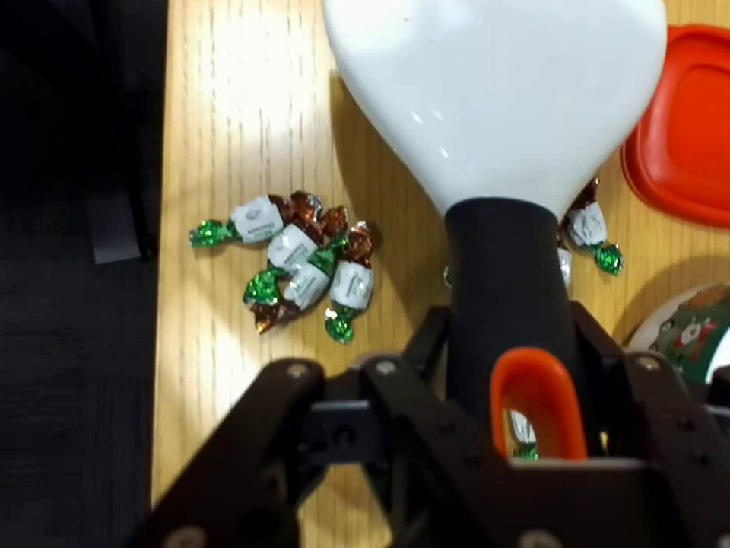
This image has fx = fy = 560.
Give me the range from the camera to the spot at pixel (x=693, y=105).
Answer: 31.1cm
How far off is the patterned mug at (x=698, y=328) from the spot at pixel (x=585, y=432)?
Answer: 14.9cm
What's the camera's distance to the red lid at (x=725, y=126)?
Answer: 31.4cm
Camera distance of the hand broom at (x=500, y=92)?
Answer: 18.7cm
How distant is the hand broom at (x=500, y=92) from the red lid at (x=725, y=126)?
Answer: 20.9cm
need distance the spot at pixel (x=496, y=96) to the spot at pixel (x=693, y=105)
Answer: 19.4cm
